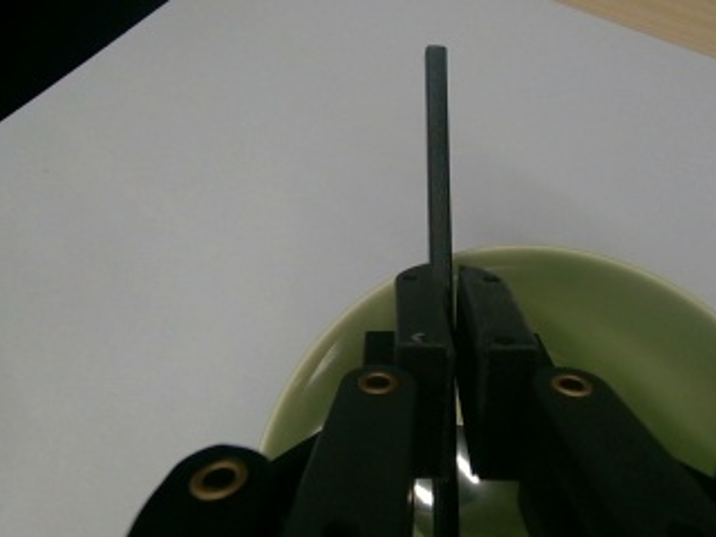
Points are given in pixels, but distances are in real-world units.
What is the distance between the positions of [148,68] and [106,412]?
226mm

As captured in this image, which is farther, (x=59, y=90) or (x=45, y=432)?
(x=59, y=90)

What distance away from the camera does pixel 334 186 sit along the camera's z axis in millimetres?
242

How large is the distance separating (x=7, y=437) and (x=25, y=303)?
6.8 centimetres

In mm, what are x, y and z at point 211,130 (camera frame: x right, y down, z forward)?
(-83, -78, 284)

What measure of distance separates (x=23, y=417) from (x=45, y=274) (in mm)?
75

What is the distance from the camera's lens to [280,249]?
232 millimetres

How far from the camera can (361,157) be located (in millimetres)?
246

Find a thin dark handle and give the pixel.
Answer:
[437,157]

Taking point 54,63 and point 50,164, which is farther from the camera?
point 54,63

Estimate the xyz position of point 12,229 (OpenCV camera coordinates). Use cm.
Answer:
(-19.2, -2.2, 28.7)

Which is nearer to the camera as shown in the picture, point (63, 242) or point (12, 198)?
point (63, 242)

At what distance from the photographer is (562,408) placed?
0.061 meters

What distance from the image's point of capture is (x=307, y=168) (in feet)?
0.826

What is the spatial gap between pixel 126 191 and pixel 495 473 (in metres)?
0.263

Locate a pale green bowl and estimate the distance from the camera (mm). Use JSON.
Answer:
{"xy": [641, 303], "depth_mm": 116}

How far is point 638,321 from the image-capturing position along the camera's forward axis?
0.120m

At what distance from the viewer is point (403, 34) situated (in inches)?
11.11

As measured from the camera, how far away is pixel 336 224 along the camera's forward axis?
0.757 feet
